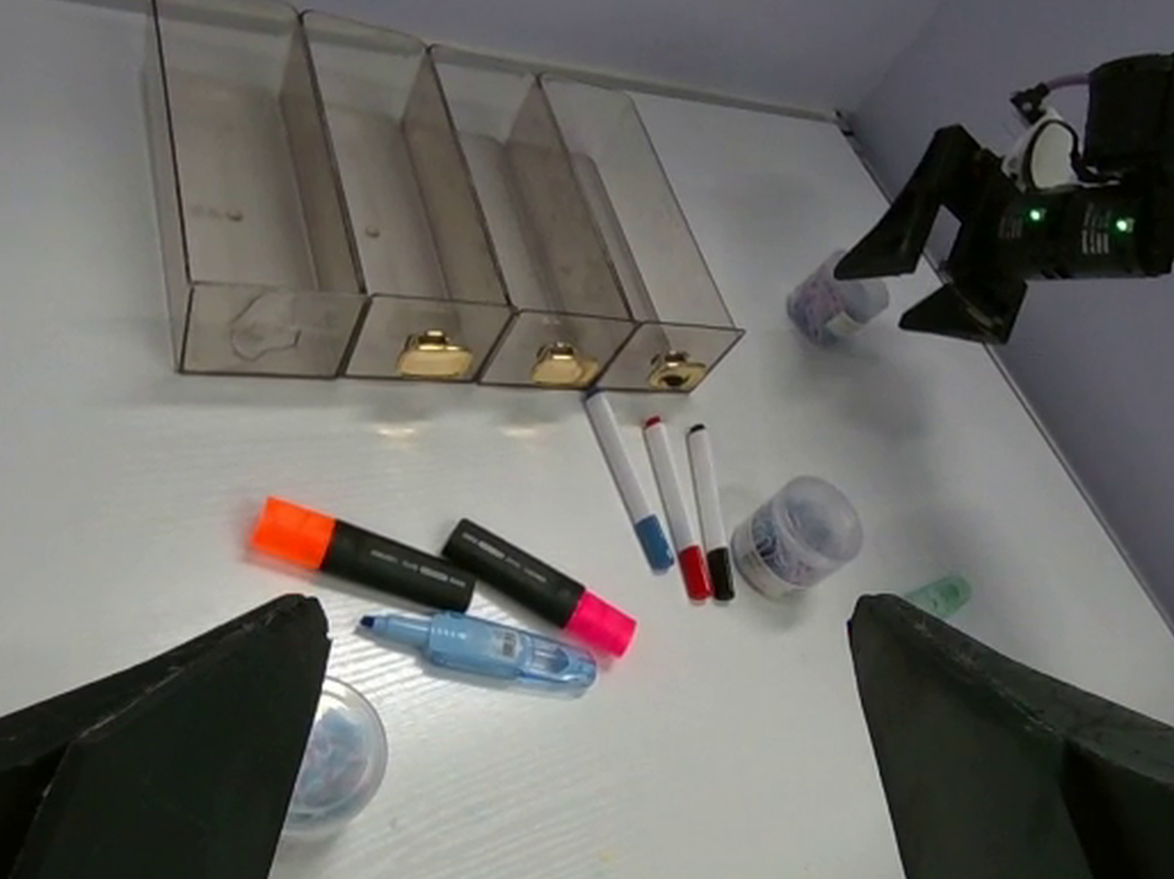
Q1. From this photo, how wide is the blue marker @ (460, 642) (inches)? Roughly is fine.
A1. 1 in

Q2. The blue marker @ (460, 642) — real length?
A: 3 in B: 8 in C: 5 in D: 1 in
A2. C

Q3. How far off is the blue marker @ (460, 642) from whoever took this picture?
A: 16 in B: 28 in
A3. A

